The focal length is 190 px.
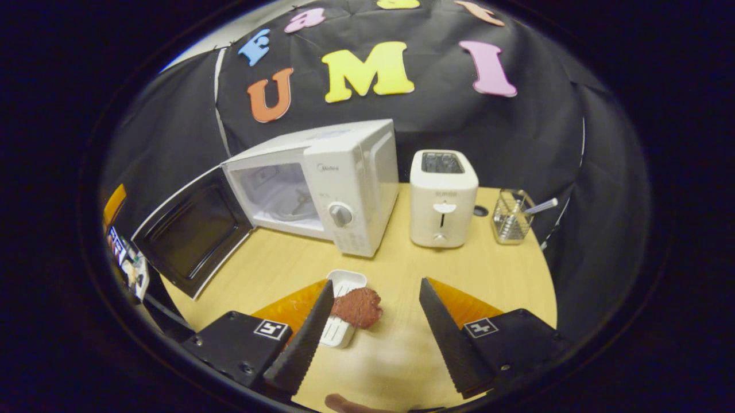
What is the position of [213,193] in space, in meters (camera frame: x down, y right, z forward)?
(-0.052, -0.416, 0.355)

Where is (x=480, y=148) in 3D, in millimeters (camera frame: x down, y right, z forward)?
(-258, 403, 544)

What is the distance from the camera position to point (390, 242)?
1.301ft

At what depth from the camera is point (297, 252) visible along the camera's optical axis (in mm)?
398

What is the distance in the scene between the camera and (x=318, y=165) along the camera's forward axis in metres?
0.250

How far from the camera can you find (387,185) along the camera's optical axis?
1.327 feet

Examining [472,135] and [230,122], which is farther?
[230,122]

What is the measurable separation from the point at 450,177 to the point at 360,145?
6.73 inches

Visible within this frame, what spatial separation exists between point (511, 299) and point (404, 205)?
0.393 metres

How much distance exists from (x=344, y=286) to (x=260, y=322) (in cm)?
23.8

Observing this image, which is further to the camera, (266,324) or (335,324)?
(335,324)

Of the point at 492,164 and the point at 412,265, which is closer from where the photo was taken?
the point at 412,265

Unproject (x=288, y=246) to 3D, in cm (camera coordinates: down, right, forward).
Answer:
(10.2, -20.3, 41.9)

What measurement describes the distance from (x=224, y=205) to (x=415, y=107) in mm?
707

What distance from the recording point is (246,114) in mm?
701

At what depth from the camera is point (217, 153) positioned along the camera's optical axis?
79.5 cm

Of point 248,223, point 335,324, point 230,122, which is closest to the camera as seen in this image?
point 335,324

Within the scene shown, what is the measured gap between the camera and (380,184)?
0.353 metres

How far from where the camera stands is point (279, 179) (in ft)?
1.980

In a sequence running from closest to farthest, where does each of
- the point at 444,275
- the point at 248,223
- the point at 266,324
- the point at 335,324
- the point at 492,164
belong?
the point at 266,324 < the point at 335,324 < the point at 444,275 < the point at 248,223 < the point at 492,164

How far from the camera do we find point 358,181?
0.828 feet

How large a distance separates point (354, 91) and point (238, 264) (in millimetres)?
759

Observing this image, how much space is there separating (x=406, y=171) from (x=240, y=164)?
0.576 metres
